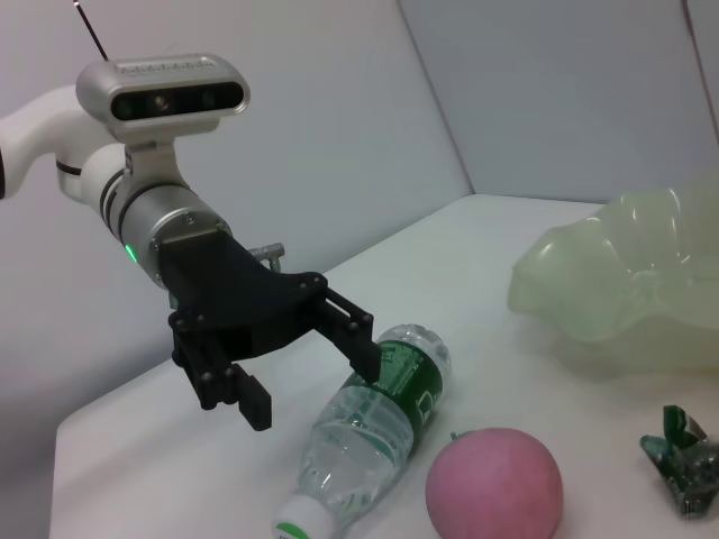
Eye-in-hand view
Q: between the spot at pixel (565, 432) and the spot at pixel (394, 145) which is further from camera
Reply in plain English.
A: The spot at pixel (394, 145) is further away.
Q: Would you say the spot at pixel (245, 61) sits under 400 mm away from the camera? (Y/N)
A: N.
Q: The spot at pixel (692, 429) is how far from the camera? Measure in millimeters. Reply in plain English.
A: Roughly 328 mm from the viewpoint.
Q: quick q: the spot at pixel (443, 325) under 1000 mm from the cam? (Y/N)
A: Y.
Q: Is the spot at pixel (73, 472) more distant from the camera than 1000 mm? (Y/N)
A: N.
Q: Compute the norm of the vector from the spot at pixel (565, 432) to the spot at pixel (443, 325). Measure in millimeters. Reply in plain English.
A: About 210 mm, straight-line.
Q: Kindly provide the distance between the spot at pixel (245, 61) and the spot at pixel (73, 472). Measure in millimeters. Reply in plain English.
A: Roughly 500 mm in a straight line.
